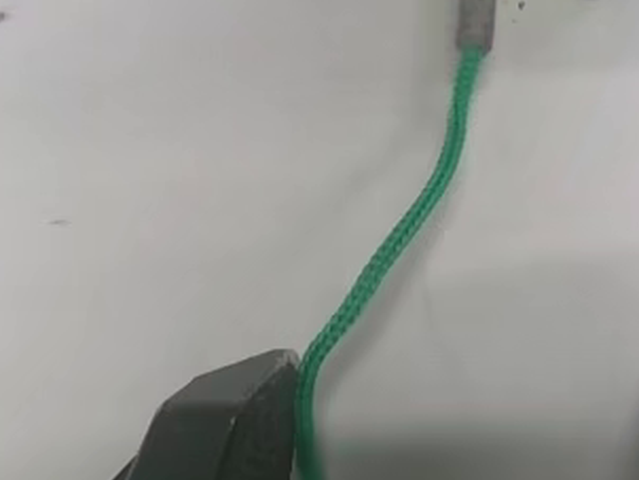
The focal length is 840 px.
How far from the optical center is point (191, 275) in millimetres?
107

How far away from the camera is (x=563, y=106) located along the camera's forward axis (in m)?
0.109

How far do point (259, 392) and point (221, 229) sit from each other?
35 mm

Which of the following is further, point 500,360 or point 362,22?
point 362,22

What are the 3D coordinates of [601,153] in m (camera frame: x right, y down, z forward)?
(0.037, -0.011, 0.106)

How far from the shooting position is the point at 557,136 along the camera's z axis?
108mm

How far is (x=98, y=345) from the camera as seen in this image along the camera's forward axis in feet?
0.346

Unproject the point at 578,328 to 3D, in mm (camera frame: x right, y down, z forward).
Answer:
(31, 11, 98)

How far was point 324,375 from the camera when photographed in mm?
100

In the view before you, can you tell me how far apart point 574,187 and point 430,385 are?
0.105 ft

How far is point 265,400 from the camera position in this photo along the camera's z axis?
79 mm

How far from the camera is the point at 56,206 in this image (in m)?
0.114

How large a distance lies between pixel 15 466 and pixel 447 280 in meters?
0.056

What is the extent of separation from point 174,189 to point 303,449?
3.9cm

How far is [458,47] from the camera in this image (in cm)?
11.3

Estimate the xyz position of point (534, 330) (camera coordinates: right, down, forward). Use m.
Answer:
(0.026, 0.011, 0.098)

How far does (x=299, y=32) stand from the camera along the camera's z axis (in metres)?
0.120

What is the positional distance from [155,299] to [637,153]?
0.065 metres
